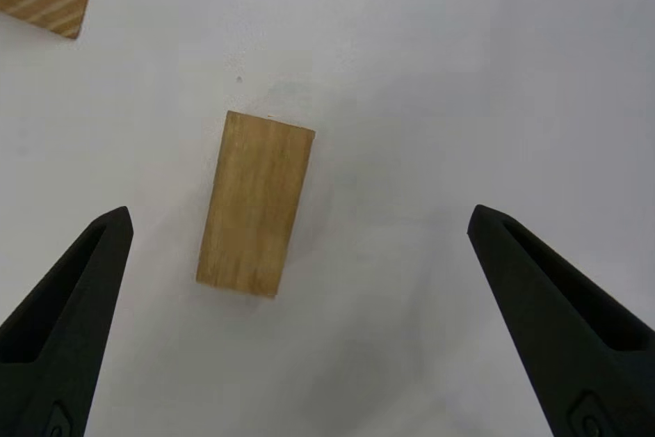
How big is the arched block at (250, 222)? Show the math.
Physical span ~ 6.1 cm
Opposite edges: (236, 291), (271, 120)
Apparent span = sqrt((271 - 236)**2 + (291 - 120)**2) = 175 px
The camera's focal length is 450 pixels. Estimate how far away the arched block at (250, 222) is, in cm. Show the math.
Depth = focal length * physical span / apparent span = 450 * 6.1 / 175 = 15.7 cm
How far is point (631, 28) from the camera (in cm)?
16.6
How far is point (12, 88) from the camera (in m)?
0.17
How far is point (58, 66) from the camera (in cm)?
17.3
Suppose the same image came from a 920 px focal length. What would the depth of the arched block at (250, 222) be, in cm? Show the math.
Depth = focal length * physical span / apparent span = 920 * 6.1 / 175 = 32.1 cm
